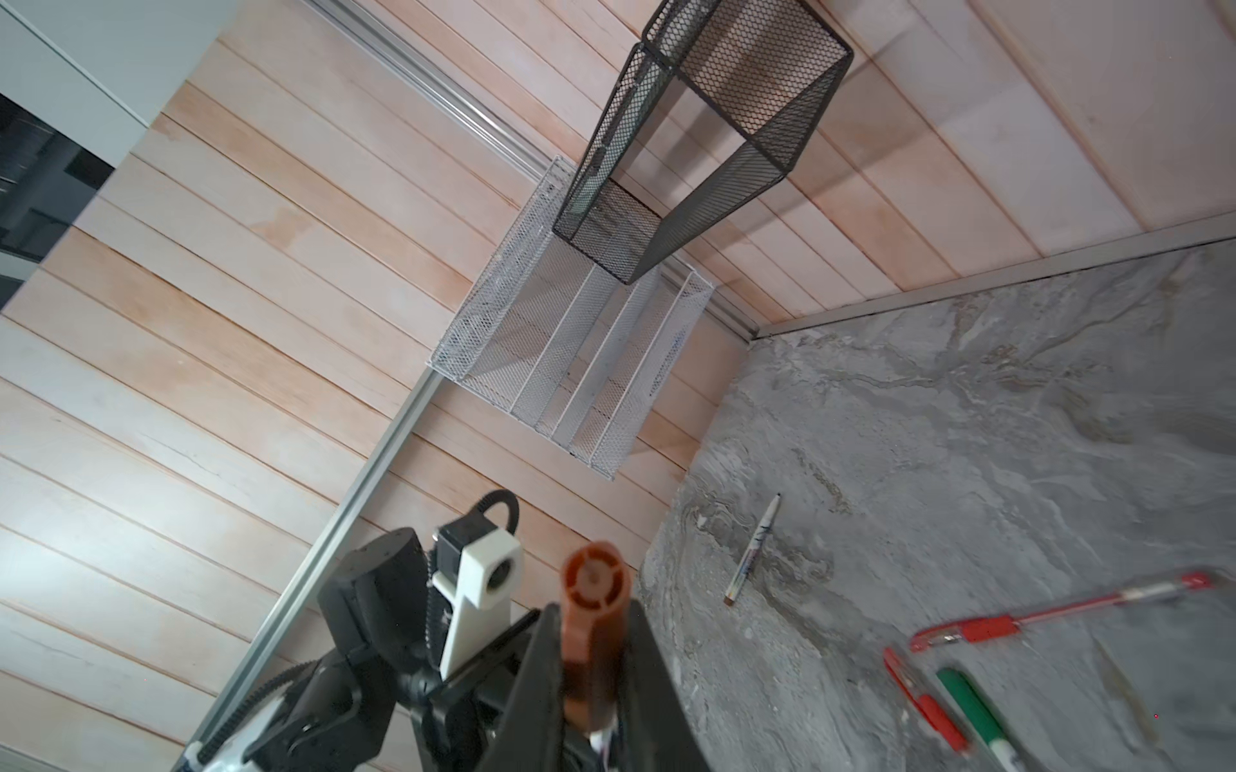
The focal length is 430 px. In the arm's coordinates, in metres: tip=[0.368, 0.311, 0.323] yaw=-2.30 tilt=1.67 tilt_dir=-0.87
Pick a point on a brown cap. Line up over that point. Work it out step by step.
Brown cap: pixel (594, 569)
Spot straight below the gripper: below the image
Gap right in the image ≈ 0.021 m
Gap up in the image ≈ -0.012 m, ignoring height (the point only appears above the landing spot because of the viewpoint)
Image right, in the arm's axes = (cos(yaw), sin(yaw)) = (cos(-2.30), sin(-2.30)) = (-0.666, -0.746)
Image up, in the arm's axes = (-sin(yaw), cos(yaw)) = (0.746, -0.666)
Move = gap right * image right + gap up * image up = 0.021 * (-0.666, -0.746) + (-0.012) * (0.746, -0.666) = (-0.023, -0.008) m
Goal = tip + move = (0.368, 0.311) + (-0.023, -0.008) = (0.345, 0.303) m
Distance to move = sqrt((-0.023)^2 + (-0.008)^2) = 0.024 m
Lined up to begin with (within 0.02 m)? 0.024 >= 0.02, so no
